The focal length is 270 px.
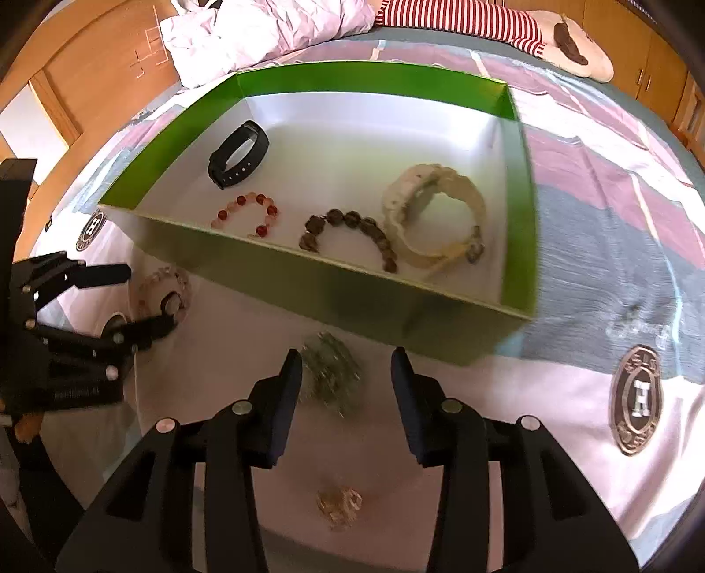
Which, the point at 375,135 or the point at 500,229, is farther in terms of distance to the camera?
the point at 375,135

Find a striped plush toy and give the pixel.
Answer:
[528, 31]

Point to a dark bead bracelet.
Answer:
(347,229)

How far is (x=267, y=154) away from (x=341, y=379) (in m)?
0.213

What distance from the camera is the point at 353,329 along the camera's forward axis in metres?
0.137

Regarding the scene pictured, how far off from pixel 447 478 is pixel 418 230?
14.6 cm

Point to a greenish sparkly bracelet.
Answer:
[331, 375]

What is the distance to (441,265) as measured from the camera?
0.438ft

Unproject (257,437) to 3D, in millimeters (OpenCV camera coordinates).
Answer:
(-26, 43, 66)

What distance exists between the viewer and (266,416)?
0.241ft

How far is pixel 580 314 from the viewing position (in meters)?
0.127

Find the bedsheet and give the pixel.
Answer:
[617,229]

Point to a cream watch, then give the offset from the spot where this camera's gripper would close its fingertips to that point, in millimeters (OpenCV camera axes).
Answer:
(434, 220), offset (57, -81, 42)

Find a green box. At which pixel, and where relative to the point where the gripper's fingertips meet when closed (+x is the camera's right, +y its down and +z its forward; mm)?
[334, 295], offset (-6, -33, -25)

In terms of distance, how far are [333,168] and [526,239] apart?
166 millimetres

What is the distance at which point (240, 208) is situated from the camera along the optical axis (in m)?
0.200

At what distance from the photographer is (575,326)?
0.410 feet

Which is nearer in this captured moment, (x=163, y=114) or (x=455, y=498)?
(x=455, y=498)

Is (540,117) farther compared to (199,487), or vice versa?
(540,117)

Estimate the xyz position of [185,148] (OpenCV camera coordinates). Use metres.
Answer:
(-0.156, -0.132, 0.200)

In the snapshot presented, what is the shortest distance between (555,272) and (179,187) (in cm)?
32.3

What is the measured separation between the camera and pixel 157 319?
0.140 m

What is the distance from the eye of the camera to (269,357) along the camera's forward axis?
0.472 feet
